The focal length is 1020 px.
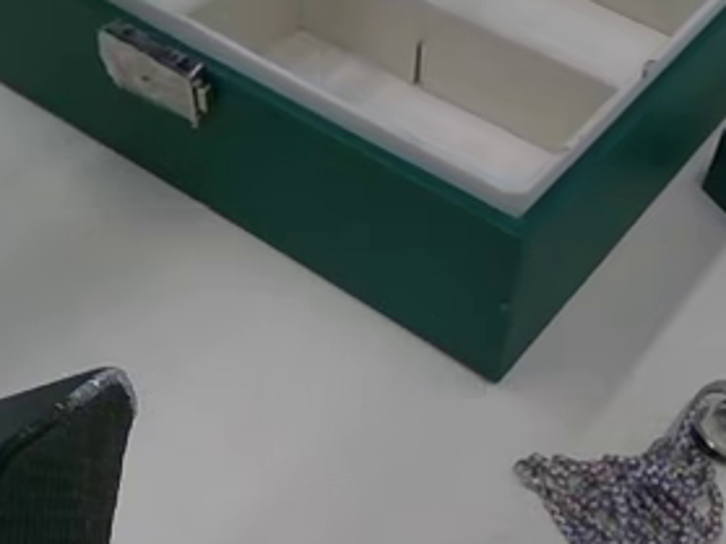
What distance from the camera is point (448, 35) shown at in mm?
312

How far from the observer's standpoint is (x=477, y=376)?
10.11 inches

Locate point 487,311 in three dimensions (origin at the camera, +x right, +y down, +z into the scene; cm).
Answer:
(2.9, 1.0, 23.9)

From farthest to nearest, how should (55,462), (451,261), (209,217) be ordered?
(209,217)
(451,261)
(55,462)

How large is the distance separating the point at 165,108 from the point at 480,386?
0.372 feet

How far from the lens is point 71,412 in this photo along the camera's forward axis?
0.288 ft

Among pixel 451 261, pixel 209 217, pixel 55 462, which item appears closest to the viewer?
pixel 55 462

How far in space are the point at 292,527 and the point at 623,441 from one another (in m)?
0.08

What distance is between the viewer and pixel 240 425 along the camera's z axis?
248 millimetres

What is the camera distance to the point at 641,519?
0.23 m

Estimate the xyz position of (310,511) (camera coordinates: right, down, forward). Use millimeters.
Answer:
(-12, 55, 231)

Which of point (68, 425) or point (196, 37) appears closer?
point (68, 425)

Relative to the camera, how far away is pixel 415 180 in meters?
0.23

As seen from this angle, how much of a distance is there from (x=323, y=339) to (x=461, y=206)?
0.201ft

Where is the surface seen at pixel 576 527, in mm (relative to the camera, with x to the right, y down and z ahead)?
(48, 58, 225)

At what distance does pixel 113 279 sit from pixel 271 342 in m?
0.05

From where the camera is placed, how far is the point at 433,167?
0.751 feet

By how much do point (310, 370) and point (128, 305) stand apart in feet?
0.18

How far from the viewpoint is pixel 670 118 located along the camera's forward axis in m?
0.27

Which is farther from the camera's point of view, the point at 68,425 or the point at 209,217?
the point at 209,217

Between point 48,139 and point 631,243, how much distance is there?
178 millimetres

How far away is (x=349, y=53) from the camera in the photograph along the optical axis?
1.110ft

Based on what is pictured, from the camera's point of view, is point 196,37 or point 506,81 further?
point 506,81
